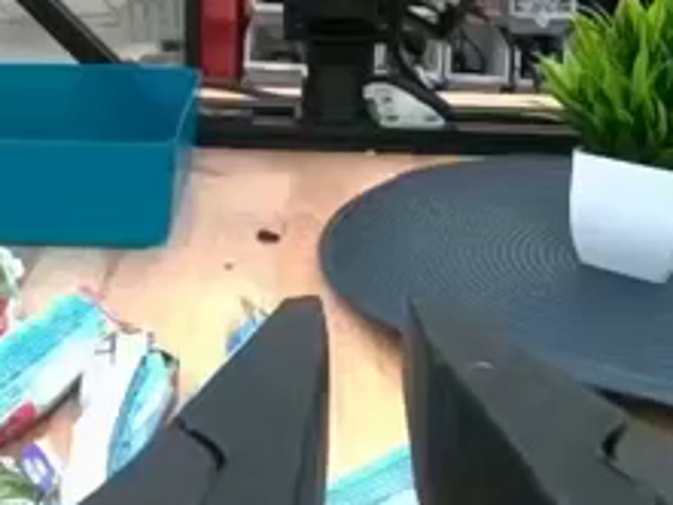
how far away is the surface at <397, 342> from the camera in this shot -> 49.4 cm.
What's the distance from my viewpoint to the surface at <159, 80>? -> 70.4 cm.
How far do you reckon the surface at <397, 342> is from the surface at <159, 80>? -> 31.2 cm.
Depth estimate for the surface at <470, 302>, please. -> 52.6 cm.
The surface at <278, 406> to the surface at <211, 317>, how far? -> 43.4 cm.
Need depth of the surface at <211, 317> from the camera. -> 50.8 cm.
